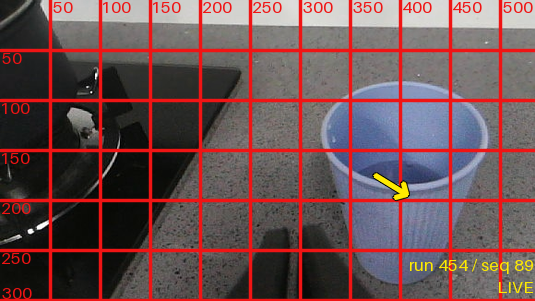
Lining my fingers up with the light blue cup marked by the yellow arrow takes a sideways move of 0.049 meters right.
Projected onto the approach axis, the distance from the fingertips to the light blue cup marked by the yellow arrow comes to 0.081 meters.
